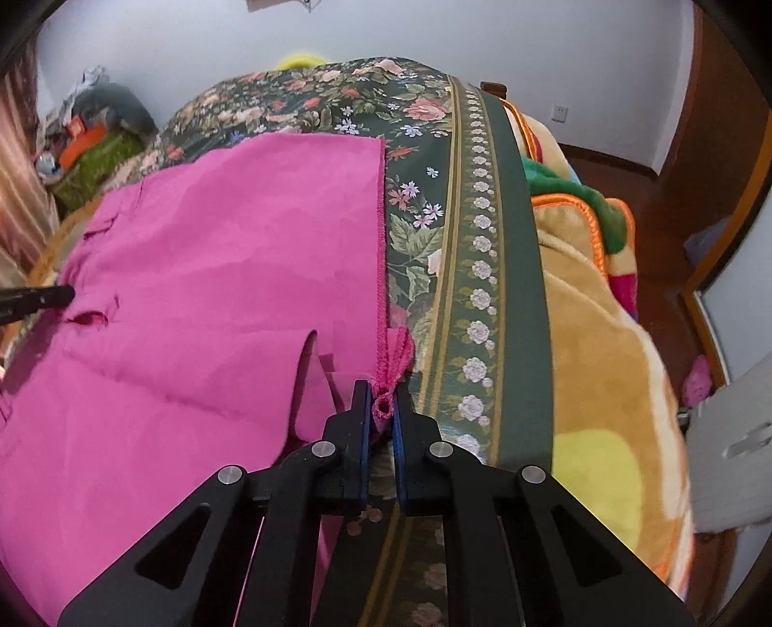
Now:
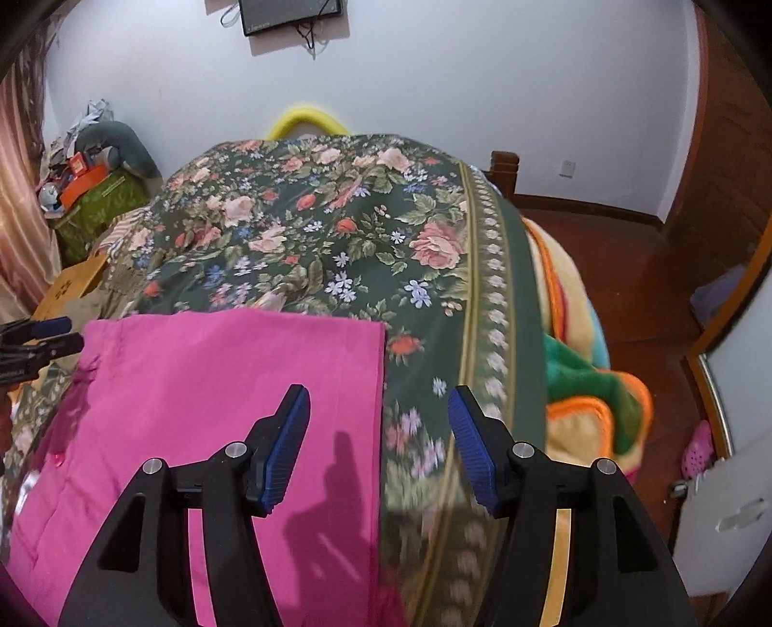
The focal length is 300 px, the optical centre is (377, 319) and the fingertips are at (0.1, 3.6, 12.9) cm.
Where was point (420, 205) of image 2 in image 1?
[411, 90]
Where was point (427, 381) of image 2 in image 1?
[422, 168]
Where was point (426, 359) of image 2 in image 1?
[420, 156]
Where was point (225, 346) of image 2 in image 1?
[248, 161]
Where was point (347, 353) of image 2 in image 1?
[353, 155]
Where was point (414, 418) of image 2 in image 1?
[413, 187]
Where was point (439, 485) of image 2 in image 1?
[441, 232]
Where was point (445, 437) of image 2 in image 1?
[441, 203]
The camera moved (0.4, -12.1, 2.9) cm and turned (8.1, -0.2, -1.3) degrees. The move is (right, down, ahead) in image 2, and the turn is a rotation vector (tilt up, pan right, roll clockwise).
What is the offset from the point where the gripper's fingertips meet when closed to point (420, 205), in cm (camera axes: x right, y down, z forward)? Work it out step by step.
Same point in image 1: (411, 90)
Lens distortion: too large to triangulate
Depth ≈ 29.7 cm
Right of the camera ≈ 4.5 cm
Down from the camera ≈ -12.0 cm
Offset = (right, down, depth) - fingertips = (4.5, -12.0, 29.7) - (0.1, 3.6, 12.9) = (4.4, -15.6, 16.8) cm
Would closing now pinch that exact spot? no
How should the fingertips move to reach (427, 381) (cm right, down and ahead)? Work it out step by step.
Same point in image 1: (422, 168)
Lens distortion: too large to triangulate
Depth ≈ 18.5 cm
Right of the camera = (x - centre x) * depth / focal length = (427 - 377) * 18.5 / 300 = 3.1 cm
Down from the camera = (y - centre y) * depth / focal length = (381 - 319) * 18.5 / 300 = 3.8 cm
Offset = (right, down, depth) - fingertips = (3.1, 3.8, 18.5) - (0.1, 3.6, 12.9) = (3.0, 0.2, 5.6) cm
Would closing now pinch that exact spot? no
